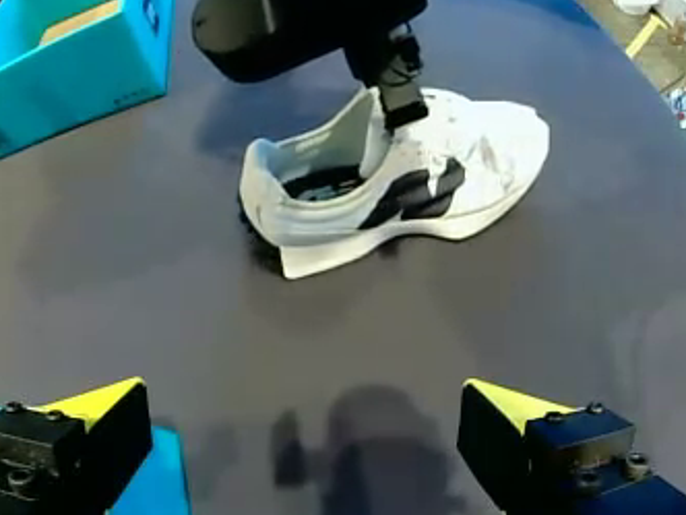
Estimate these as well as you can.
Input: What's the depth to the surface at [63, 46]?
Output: ~384 mm
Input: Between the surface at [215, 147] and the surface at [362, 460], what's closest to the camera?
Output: the surface at [362, 460]
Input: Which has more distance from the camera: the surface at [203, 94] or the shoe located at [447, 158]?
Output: the surface at [203, 94]
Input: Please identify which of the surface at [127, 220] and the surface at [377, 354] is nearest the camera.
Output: the surface at [377, 354]
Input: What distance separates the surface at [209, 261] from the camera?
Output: ~396 mm
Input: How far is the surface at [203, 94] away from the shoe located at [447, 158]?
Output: ~331 mm
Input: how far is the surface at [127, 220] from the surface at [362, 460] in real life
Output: ~333 mm
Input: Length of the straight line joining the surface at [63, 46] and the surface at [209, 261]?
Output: ~314 mm
